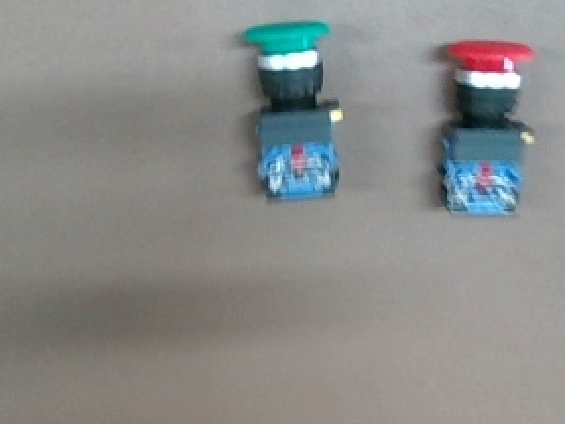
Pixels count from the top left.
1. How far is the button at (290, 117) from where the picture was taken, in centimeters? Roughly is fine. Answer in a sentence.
The button at (290, 117) appears at a camera distance of 34 cm.
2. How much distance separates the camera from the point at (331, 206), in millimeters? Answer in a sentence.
Seen from the camera, the point at (331, 206) lies at a depth of 377 mm.
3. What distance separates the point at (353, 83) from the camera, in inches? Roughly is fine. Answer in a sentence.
The point at (353, 83) sits 14 in from the camera.
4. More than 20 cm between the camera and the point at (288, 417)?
yep
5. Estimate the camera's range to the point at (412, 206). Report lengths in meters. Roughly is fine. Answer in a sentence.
From where the picture was taken, the point at (412, 206) is about 0.38 m away.
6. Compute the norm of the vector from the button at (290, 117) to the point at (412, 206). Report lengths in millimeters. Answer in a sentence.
The real-world distance between the button at (290, 117) and the point at (412, 206) is approximately 81 mm.
